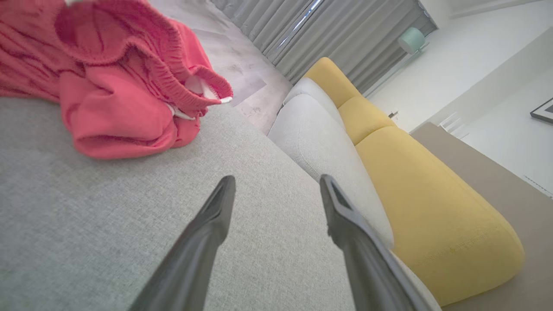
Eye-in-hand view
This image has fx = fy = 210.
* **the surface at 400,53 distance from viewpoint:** 3.11 metres.
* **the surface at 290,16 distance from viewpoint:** 3.06 metres.
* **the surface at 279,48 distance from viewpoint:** 3.27 metres.
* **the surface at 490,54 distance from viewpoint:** 1.64 metres.
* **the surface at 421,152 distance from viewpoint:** 1.14 metres.
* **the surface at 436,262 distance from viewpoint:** 0.72 metres.
